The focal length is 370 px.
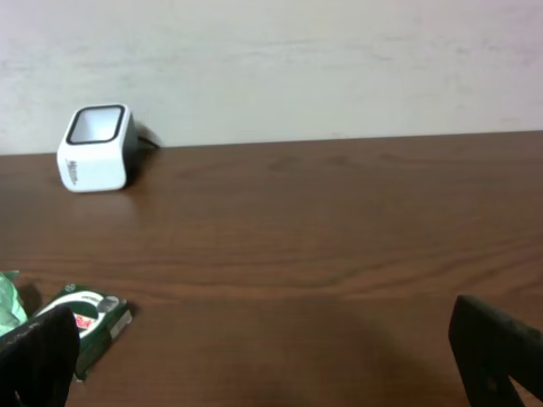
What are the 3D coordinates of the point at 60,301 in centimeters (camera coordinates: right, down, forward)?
(-17.2, 8.0, 29.0)

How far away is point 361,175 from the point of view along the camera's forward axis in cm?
49.3

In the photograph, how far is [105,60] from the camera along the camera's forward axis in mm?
537

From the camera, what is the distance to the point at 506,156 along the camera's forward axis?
522mm

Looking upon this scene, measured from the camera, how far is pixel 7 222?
0.436m

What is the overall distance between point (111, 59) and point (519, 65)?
1.975 feet

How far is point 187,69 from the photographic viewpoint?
1.787ft

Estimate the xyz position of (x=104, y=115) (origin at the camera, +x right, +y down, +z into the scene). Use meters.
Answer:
(-0.237, -0.124, 0.509)

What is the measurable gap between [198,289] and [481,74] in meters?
0.513

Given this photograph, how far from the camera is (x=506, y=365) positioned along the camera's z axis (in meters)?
0.078

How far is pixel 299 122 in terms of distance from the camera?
1.930 ft

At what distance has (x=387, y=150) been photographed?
553 millimetres

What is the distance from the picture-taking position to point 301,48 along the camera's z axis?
0.530 meters

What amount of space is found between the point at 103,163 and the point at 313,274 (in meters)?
0.310

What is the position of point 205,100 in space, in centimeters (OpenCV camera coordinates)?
(-10.4, -16.2, 56.9)

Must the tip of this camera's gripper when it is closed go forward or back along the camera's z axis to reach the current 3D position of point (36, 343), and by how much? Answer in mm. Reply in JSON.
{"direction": "back", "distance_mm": 19}

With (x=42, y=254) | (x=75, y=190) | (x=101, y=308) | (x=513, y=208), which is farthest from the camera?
(x=75, y=190)

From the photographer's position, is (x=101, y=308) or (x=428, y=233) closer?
(x=101, y=308)

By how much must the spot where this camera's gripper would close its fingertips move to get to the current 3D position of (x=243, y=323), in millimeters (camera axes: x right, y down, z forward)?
(-18, 63, 201)

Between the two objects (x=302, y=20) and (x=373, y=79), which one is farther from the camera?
(x=373, y=79)

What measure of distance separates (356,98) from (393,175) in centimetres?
15.0

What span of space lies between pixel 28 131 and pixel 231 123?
0.344m

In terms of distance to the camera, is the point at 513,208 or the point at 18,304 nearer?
the point at 18,304

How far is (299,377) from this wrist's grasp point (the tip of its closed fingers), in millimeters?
184

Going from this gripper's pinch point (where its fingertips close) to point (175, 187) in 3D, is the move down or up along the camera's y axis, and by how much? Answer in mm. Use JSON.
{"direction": "up", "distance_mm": 57}

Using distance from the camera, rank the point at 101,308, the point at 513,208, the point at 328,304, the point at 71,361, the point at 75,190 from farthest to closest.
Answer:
the point at 75,190 > the point at 513,208 > the point at 328,304 > the point at 101,308 > the point at 71,361

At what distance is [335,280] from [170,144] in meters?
0.395
